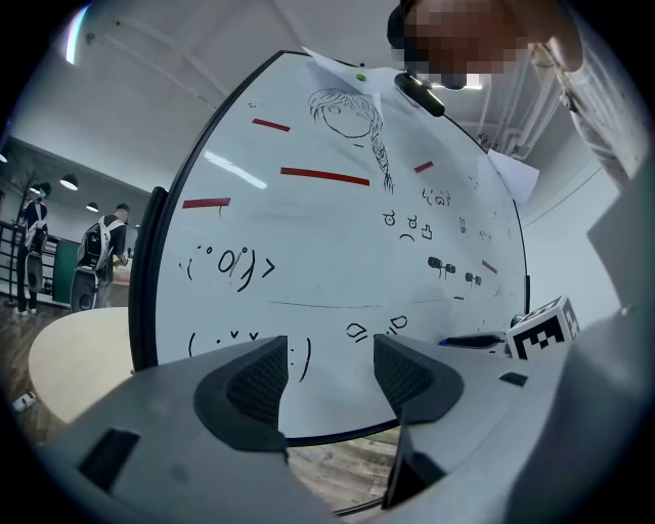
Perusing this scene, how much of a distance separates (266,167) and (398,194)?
201 mm

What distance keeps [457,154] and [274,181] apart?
52.7cm

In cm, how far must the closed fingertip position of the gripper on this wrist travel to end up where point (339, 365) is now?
9.5

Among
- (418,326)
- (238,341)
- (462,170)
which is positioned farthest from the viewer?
(462,170)

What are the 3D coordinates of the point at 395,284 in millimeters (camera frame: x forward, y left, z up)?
(203, -90, -31)

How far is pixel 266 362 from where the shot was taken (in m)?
0.07

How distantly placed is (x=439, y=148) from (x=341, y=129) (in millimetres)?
282

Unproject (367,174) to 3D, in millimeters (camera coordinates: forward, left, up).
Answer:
(216, -58, 134)

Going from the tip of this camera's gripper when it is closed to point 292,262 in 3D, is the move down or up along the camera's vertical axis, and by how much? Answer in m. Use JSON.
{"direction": "up", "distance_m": 0.052}

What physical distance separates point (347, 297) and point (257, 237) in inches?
4.95

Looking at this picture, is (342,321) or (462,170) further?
(462,170)

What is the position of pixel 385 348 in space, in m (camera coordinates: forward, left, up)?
(0.080, -0.032, -0.050)

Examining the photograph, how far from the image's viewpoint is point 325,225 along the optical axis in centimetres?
18.7

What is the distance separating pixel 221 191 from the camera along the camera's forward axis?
158mm

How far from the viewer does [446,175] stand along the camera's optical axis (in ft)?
0.92

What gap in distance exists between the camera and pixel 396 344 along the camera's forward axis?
7.5 cm

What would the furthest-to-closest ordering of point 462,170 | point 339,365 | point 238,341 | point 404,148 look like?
1. point 462,170
2. point 404,148
3. point 339,365
4. point 238,341

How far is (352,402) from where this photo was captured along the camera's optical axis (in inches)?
6.49

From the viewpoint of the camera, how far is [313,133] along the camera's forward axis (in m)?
0.20

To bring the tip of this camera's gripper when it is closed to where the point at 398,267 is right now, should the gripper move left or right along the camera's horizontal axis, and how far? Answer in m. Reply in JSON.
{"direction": "right", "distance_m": 0.089}

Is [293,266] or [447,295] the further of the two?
[447,295]

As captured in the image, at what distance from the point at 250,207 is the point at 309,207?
72mm

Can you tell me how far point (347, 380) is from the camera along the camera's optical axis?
168 millimetres

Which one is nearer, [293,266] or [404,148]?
[293,266]

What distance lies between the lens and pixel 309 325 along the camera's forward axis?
16.7cm

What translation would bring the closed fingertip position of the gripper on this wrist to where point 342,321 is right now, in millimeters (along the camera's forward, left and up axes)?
(67, -7, -19)

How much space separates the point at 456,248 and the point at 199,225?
41.5 cm
